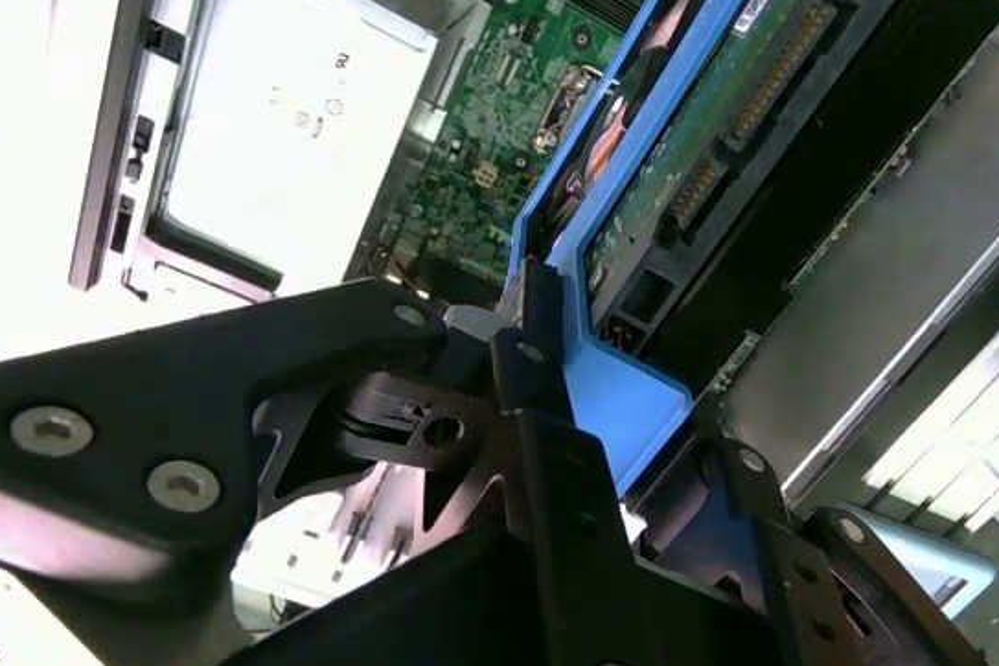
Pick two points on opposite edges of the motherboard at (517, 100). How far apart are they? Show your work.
True size: about 15.8 cm
Opposite edges: (441, 255), (566, 2)
Size in the image = sqrt((566 - 441)^2 + (255 - 2)^2) = 282 px
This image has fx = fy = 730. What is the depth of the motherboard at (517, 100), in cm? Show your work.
Depth = focal length * true size / size in the image = 730 * 15.8 / 282 = 40.9 cm
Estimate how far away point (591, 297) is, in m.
0.147
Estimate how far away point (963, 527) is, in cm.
59.5
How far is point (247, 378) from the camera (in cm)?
8.3
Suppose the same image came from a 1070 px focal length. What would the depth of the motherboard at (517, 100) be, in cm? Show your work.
Depth = focal length * true size / size in the image = 1070 * 15.8 / 282 = 60.0 cm
